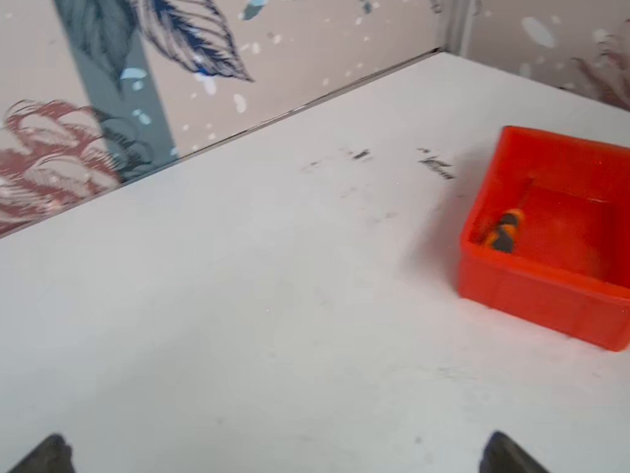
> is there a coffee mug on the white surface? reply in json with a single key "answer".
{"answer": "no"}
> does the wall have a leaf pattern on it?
yes, there are leaves printed on the wall.
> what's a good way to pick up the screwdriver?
grip it by the handle
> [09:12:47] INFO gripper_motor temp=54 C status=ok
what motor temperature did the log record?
the log recorded a motor temperature of 54 c.
> Which is the more distant of the bin at (x=549, y=307) and the screwdriver at (x=504, y=231)?
the screwdriver
